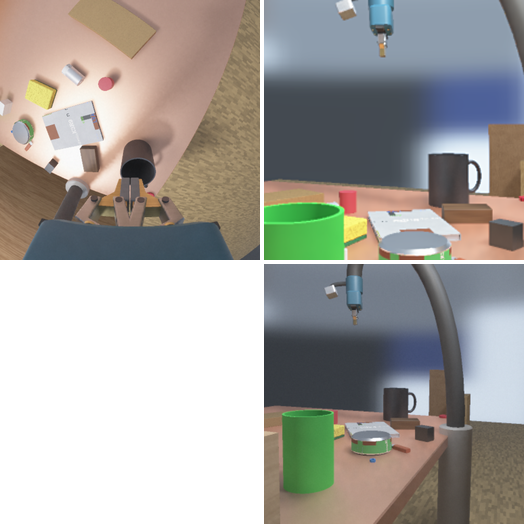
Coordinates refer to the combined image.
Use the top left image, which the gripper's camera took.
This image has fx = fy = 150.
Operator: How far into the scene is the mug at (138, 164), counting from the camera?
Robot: Approximately 469 mm
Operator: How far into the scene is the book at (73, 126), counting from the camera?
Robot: Approximately 431 mm
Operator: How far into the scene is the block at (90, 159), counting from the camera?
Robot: Approximately 447 mm
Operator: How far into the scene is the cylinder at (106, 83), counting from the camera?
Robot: Approximately 359 mm
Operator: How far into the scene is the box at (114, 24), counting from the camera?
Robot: Approximately 320 mm
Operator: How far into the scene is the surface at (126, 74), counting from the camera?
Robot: Approximately 389 mm
